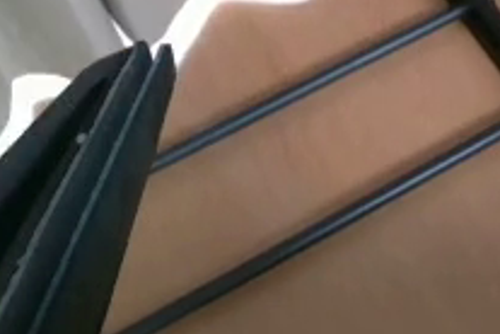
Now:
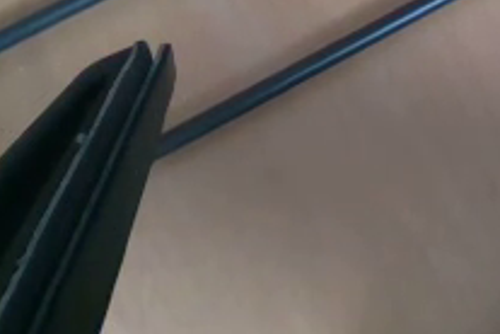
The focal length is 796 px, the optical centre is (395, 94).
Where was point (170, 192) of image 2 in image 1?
out of view
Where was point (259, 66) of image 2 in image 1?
[287, 229]
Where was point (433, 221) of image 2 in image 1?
out of view
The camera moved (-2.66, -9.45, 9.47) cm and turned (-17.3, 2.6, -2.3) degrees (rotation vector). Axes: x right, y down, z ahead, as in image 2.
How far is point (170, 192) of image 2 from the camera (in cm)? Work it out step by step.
Match in image 1: out of view, so can't triangulate
Estimated depth ~ 74.1 cm
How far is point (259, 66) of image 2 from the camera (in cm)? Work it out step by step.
Match in image 1: (287, 229)
Lens distortion: small
Corrected for the turn = (287, 229) rotated by (17.3, -2.6, 2.3) degrees = (250, -18)
Parallax in y = -18 - 66 = -84 px
Pixels from centre = -18 - 94 = -112 px
Depth = (focal length * move down - pixels from centre * move ahead) / parallax = (796 * (-9.45) - (-112) * 9.47) / (-84) = (-7522.2 - (-1060.64)) / (-84) = -6461.56 / (-84) = 76.9 cm
